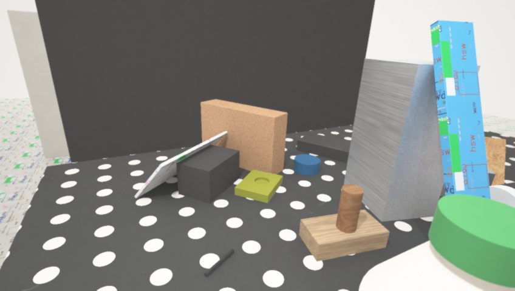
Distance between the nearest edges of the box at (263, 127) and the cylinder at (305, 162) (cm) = 2
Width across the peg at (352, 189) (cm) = 2
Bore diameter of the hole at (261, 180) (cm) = 2
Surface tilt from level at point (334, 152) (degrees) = 90
